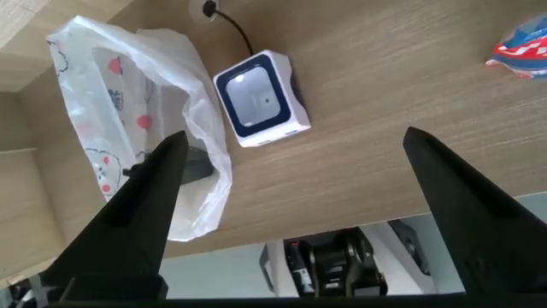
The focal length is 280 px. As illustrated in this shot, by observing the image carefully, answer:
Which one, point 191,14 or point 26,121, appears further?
point 26,121

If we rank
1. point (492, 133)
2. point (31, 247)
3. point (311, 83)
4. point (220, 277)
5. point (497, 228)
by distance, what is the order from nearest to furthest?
point (497, 228)
point (492, 133)
point (311, 83)
point (31, 247)
point (220, 277)

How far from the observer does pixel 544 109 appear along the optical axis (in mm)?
299

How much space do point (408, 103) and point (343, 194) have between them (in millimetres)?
148

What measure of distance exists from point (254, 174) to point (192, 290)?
1.35 m

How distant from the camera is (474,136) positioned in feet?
1.07

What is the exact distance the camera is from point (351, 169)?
385 millimetres

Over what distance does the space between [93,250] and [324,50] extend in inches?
14.62

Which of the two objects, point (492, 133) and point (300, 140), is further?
point (300, 140)

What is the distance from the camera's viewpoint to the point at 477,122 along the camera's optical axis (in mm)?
323

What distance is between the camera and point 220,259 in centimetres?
140.3

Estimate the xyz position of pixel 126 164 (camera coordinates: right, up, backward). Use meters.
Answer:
(-0.239, -0.020, -0.452)

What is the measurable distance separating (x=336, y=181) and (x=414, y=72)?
0.17 meters

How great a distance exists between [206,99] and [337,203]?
0.25m

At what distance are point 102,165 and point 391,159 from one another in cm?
42.0

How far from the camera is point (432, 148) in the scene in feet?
0.33

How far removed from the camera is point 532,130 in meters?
0.30

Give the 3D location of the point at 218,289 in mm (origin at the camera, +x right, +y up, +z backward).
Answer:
(-282, -713, -1436)

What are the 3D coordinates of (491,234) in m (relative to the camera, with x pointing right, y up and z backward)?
(0.059, -0.022, -0.074)

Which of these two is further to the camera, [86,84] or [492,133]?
[86,84]

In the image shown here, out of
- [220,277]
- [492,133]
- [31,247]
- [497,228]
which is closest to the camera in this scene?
[497,228]

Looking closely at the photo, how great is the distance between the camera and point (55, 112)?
0.63m

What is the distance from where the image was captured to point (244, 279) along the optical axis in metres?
1.36
